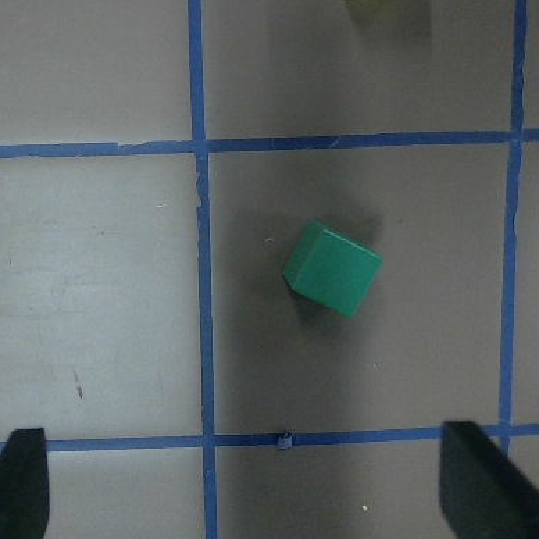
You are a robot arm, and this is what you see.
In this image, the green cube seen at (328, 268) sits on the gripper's right.
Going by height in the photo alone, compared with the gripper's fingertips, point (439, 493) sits lower.
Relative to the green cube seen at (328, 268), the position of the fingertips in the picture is lower.
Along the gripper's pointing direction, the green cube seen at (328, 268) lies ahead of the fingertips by 29 centimetres.
